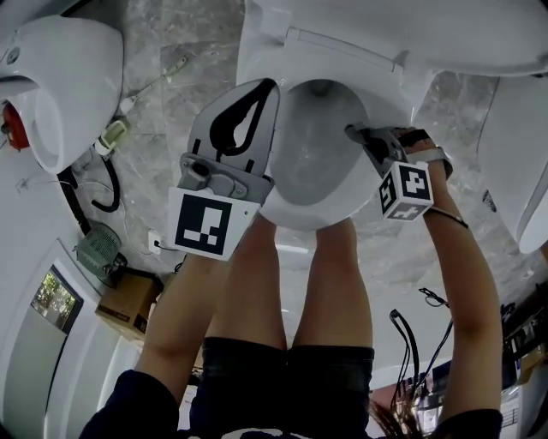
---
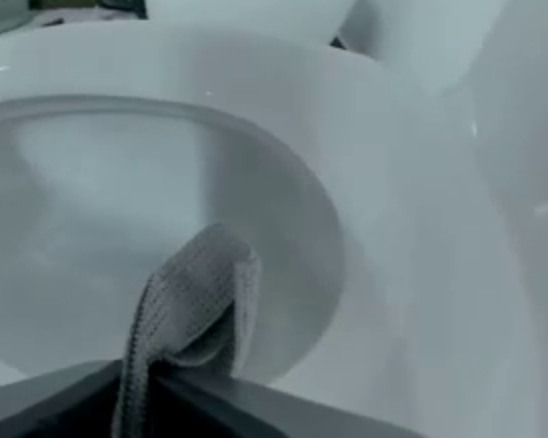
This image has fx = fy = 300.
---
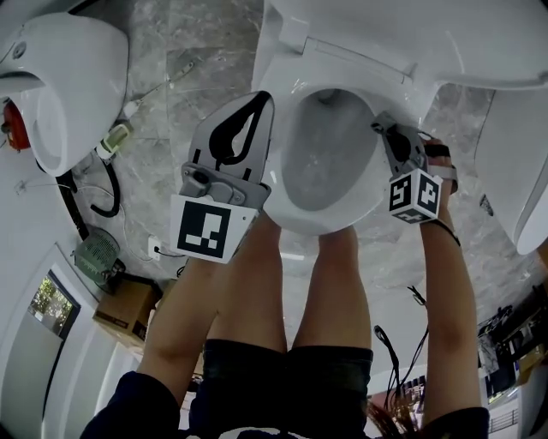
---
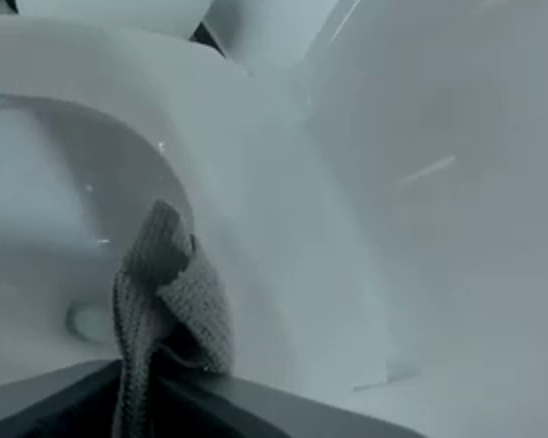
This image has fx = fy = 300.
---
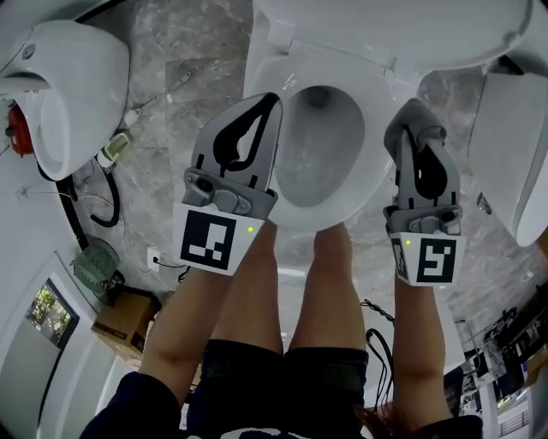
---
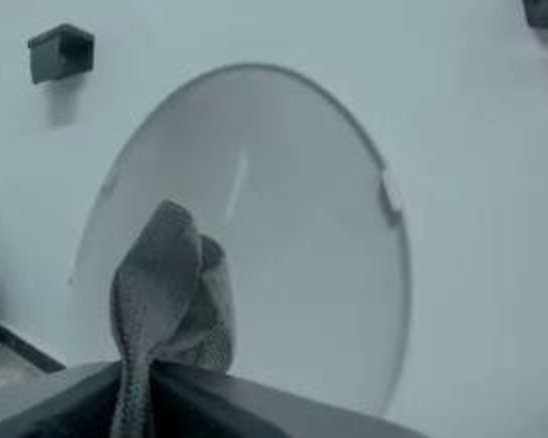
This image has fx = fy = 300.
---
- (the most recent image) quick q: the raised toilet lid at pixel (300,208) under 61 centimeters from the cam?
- yes
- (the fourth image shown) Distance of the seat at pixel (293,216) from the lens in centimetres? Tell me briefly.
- The seat at pixel (293,216) sits 20.4 centimeters from the camera.
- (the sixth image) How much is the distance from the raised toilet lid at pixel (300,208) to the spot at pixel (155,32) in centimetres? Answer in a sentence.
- The distance of the raised toilet lid at pixel (300,208) from the spot at pixel (155,32) is about 61.7 centimeters.
